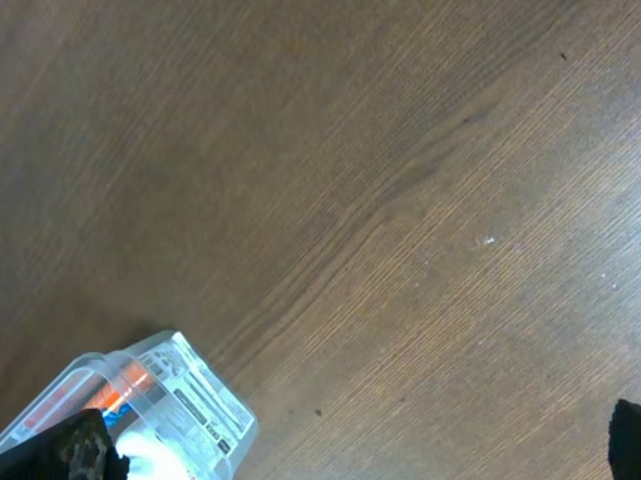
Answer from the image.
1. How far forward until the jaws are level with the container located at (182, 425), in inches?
6.7 inches
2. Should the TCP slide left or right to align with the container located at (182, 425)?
left
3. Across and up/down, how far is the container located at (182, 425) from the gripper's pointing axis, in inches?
left: 4.2 inches, then down: 6.3 inches
